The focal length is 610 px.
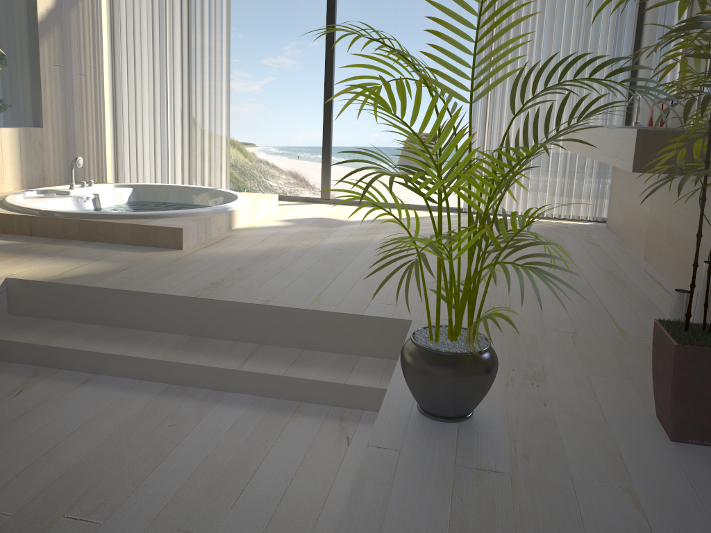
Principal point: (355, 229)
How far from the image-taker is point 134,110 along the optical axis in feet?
18.5

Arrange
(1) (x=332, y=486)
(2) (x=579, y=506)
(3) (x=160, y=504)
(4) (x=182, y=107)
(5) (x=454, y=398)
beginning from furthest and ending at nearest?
(4) (x=182, y=107) → (1) (x=332, y=486) → (3) (x=160, y=504) → (5) (x=454, y=398) → (2) (x=579, y=506)

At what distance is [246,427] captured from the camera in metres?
2.06

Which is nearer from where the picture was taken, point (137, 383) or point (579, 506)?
point (579, 506)

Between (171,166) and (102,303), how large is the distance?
124 inches

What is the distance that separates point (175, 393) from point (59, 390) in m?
0.42

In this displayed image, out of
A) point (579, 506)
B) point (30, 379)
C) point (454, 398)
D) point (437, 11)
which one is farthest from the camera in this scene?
point (437, 11)

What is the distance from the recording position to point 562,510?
1259 millimetres

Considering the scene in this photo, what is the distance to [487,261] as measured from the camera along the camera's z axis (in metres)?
3.47

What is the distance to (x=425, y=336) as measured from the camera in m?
1.63

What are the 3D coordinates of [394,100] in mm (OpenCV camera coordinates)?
(85, -287, 1363)

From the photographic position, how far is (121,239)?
3520 millimetres

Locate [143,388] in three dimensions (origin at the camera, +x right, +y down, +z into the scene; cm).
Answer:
(-80, 60, 231)

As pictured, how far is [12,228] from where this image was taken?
3.66 m

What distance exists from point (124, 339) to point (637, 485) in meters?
1.98

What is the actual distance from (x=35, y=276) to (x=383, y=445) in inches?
80.3

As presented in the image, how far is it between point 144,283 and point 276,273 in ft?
2.04

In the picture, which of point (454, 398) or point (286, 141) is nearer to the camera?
point (454, 398)

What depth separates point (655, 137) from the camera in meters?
2.48

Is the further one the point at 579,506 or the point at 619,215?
the point at 619,215

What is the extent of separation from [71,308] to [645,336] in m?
2.39

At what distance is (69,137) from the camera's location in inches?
204

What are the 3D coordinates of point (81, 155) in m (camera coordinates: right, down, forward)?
(-2.39, -0.64, 5.37)
